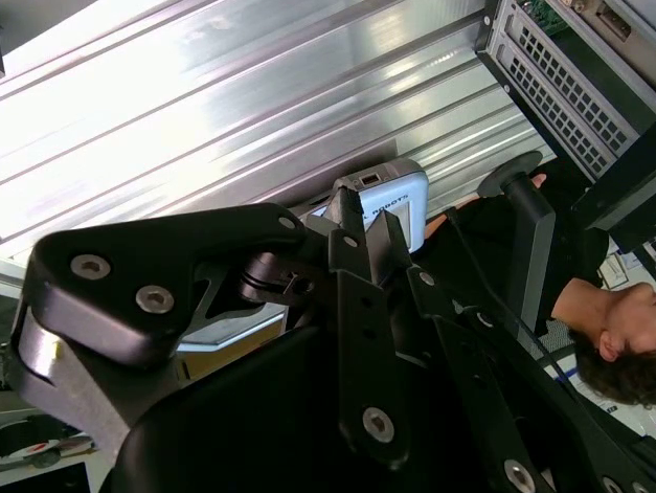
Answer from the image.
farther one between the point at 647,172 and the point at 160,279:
point at 647,172
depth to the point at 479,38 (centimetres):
23.3
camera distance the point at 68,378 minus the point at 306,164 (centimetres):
-21.1
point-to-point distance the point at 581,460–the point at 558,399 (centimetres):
1.6
